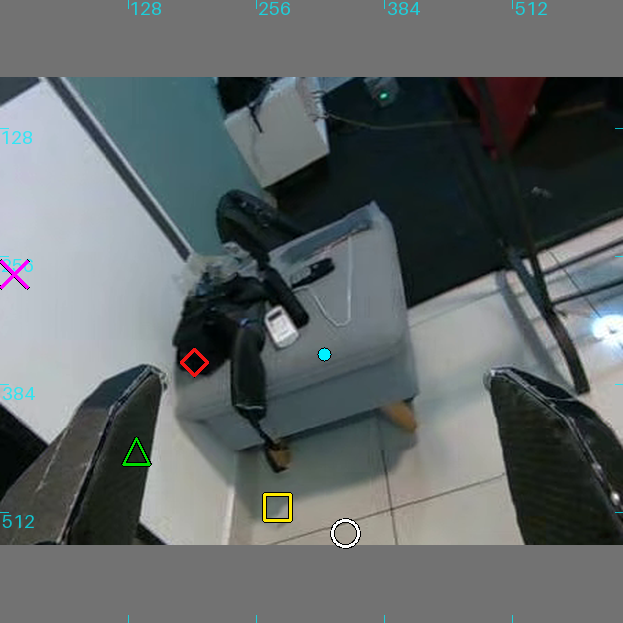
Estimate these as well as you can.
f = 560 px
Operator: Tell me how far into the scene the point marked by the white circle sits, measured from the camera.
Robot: Looking through the camera, the point marked by the white circle is about 108.2 centimeters away.
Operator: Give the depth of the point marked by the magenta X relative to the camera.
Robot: The camera sees the point marked by the magenta X at a depth of 88.4 centimeters.
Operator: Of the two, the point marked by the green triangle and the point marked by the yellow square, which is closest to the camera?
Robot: Comparing the point marked by the green triangle and the point marked by the yellow square, the smaller distance from the camera belongs to the point marked by the green triangle.
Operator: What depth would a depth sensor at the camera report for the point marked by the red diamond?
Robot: The image puts the point marked by the red diamond at a depth of 112.4 centimeters.
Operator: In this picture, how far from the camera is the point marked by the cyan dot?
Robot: The range from the camera to the point marked by the cyan dot is 102.9 centimeters.
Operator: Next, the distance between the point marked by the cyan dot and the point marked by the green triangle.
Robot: The point marked by the green triangle lies at a distance from the point marked by the cyan dot of about 93.8 centimeters.
